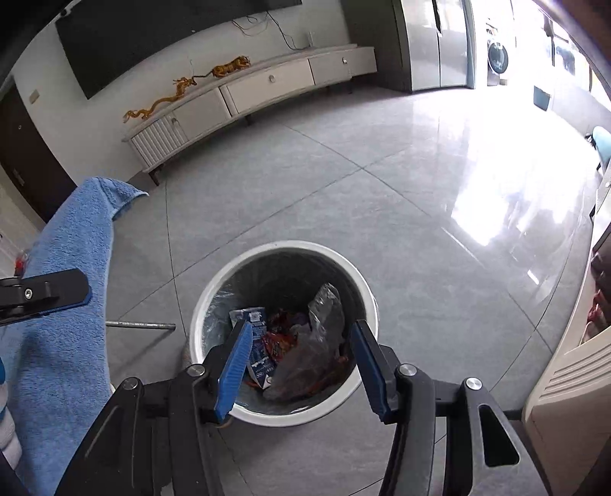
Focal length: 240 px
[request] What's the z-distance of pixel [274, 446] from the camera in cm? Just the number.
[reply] 39.0
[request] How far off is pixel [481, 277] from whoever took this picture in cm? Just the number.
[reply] 48.6
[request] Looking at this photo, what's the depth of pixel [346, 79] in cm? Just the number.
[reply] 126.8
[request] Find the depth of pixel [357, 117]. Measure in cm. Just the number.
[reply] 109.3
